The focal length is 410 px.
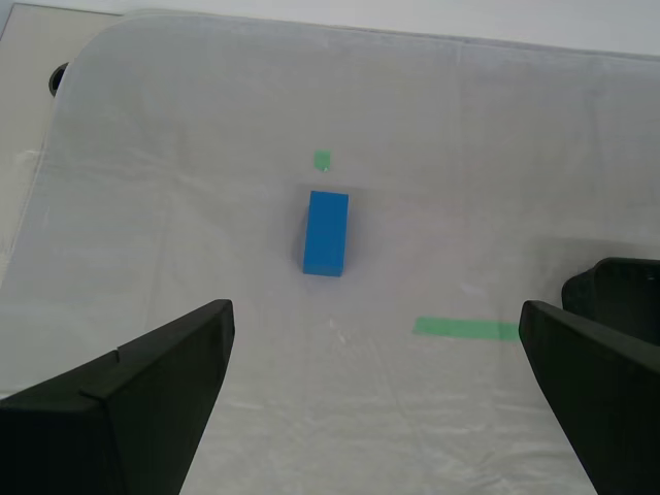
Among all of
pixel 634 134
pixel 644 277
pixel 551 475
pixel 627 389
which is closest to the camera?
pixel 627 389

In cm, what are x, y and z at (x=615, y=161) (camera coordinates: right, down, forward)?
(33.7, -10.8, 49.3)

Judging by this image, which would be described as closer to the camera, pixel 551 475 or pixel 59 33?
pixel 551 475

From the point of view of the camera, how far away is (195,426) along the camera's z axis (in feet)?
0.279

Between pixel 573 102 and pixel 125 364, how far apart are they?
0.596 m

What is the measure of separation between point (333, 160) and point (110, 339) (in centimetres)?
30.1

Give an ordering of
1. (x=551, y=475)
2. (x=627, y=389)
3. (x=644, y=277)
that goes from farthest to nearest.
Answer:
1. (x=644, y=277)
2. (x=551, y=475)
3. (x=627, y=389)

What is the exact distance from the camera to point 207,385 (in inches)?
3.53

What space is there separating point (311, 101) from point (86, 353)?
368 millimetres

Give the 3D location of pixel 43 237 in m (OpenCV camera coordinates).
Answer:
(-0.313, -0.013, 0.425)

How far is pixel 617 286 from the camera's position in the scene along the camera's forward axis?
42.2 cm

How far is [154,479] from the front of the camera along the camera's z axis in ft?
0.230

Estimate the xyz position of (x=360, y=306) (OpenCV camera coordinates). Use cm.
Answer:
(2.2, 5.9, 42.3)

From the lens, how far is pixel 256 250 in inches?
17.09

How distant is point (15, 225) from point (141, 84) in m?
0.212

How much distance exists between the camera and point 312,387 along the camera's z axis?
39.7cm

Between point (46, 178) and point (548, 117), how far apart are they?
1.953ft

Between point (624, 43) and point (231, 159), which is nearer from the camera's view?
point (231, 159)

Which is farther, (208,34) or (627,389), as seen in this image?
(208,34)

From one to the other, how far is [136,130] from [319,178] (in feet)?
0.723

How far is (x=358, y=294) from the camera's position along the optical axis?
426 millimetres

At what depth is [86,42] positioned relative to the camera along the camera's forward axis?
1.656ft

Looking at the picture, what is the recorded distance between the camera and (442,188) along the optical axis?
1.536ft
